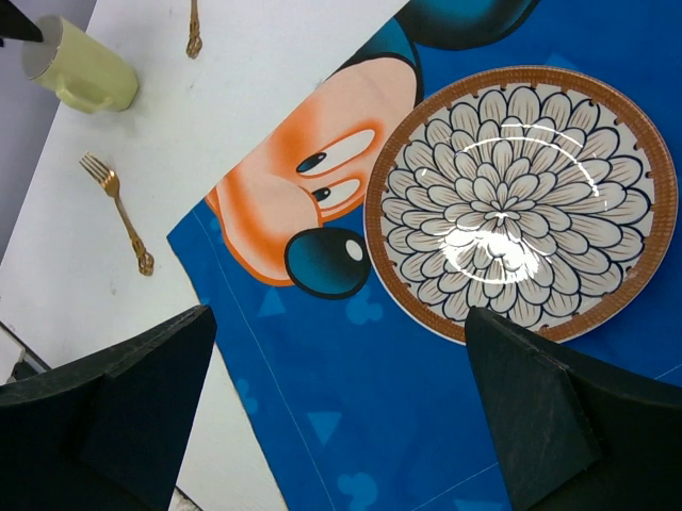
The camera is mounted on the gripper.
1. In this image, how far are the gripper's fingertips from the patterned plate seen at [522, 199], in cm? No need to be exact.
22
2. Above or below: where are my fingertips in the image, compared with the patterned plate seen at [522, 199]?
below
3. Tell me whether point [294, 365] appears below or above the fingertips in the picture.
below
